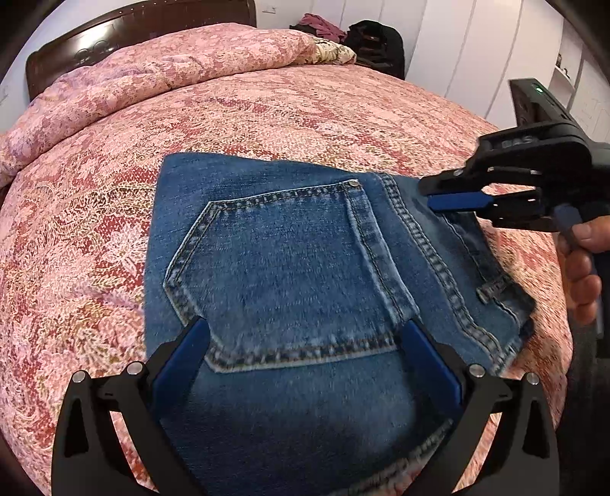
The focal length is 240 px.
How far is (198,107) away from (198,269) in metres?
0.384

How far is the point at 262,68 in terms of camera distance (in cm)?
61.4

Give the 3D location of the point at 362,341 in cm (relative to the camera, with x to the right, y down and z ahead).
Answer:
(2.9, 4.3, 11.0)

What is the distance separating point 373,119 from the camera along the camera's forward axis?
14.73 inches

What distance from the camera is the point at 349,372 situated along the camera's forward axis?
10.0cm

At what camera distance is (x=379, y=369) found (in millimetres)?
102

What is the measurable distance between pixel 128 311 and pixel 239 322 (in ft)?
0.277

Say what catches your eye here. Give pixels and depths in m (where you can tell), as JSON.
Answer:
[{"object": "dark headboard", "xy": [114, 30]}, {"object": "pink floral bedspread", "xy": [266, 107], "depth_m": 0.348}, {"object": "rolled quilt", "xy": [152, 76]}]

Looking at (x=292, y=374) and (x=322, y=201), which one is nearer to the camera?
(x=292, y=374)

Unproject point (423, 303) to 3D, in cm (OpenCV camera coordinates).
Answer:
(7.0, 2.8, 12.5)

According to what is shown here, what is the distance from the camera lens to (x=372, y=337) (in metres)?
0.111

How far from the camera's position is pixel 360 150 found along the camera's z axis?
0.273 meters

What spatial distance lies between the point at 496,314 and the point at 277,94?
523 millimetres

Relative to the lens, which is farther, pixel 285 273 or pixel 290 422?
pixel 285 273

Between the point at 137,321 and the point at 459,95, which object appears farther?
the point at 459,95

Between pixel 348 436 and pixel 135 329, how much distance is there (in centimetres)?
13.5

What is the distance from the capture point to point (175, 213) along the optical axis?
14.9cm

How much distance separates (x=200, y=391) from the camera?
90 mm
